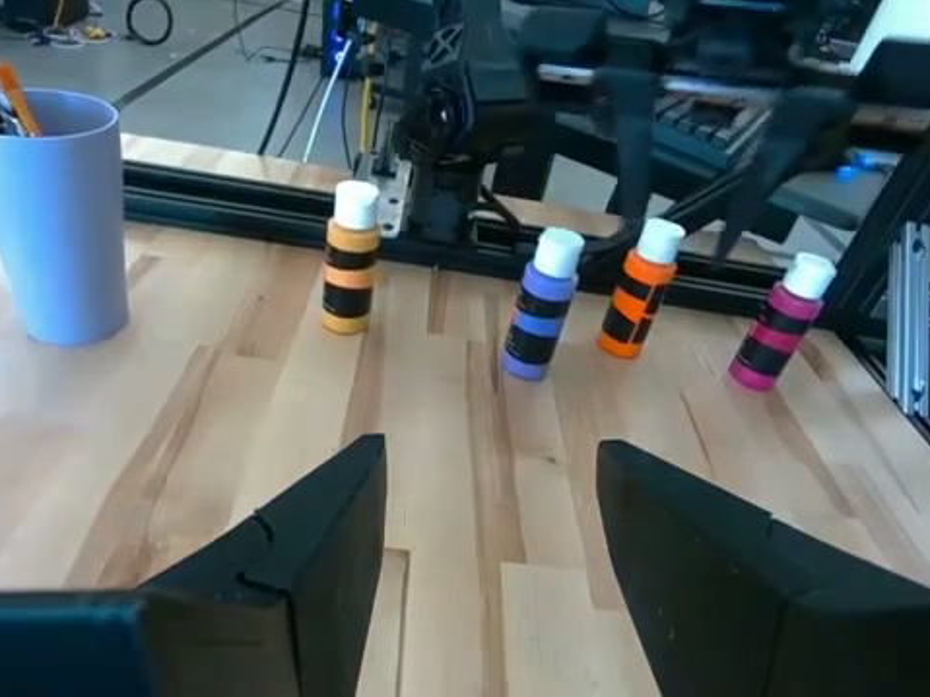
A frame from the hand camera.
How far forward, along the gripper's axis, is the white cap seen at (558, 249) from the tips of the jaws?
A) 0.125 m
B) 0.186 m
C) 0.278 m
C) 0.278 m
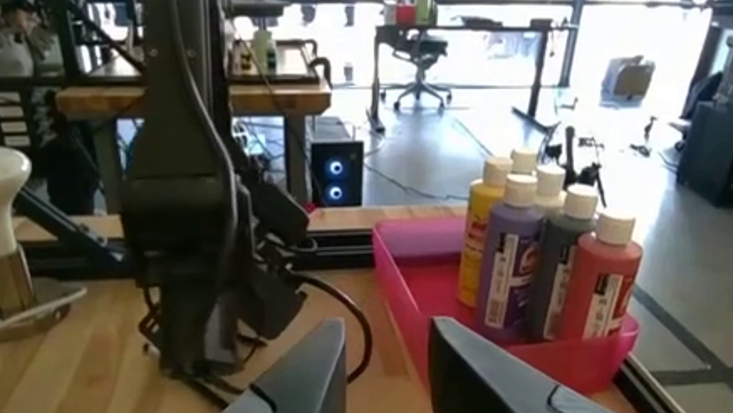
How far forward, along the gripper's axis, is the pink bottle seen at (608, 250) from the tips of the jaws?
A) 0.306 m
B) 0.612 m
A) 0.306 m
